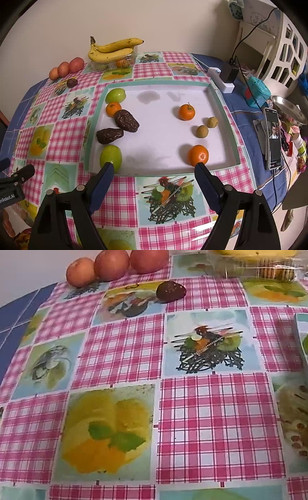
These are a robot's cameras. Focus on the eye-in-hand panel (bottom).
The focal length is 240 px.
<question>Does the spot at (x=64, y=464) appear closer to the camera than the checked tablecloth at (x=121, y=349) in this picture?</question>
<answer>Yes</answer>
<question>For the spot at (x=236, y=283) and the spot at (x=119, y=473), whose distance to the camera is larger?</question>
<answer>I'd go with the spot at (x=236, y=283).</answer>
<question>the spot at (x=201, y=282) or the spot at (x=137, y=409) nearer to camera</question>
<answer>The closer one is the spot at (x=137, y=409).</answer>
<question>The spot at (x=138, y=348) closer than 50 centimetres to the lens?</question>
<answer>Yes</answer>
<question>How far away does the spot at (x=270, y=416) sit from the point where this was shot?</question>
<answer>It's roughly 22.3 centimetres from the lens.</answer>
